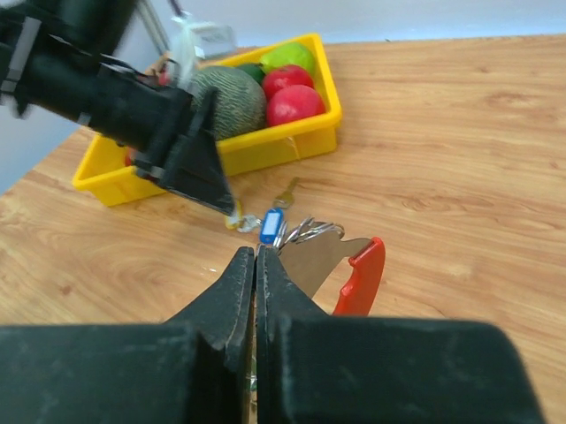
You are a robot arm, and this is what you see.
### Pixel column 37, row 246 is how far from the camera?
Measured from the camera, pixel column 37, row 246 is 529 mm away.

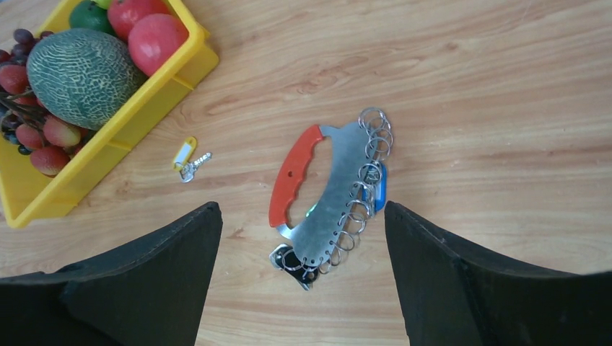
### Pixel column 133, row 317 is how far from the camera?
Measured from the camera, pixel column 133, row 317 is 73 mm away.

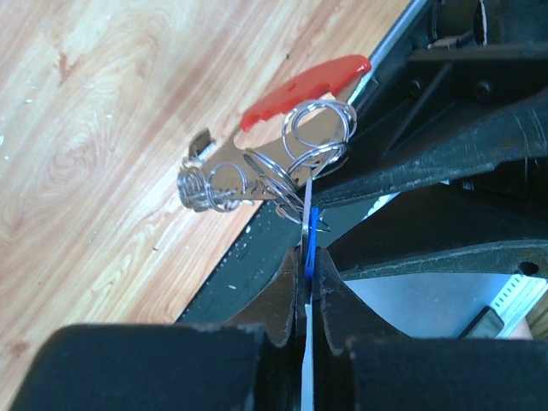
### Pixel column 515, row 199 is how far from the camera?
Measured from the camera, pixel column 515, row 199 is 142 mm away.

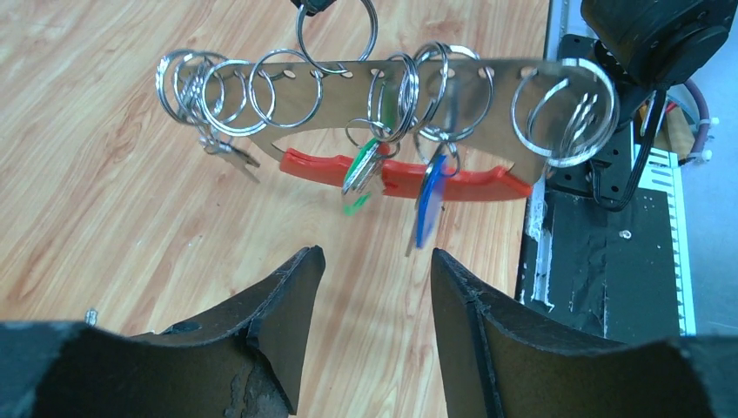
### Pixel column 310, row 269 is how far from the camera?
Measured from the camera, pixel column 310, row 269 is 132 mm away.

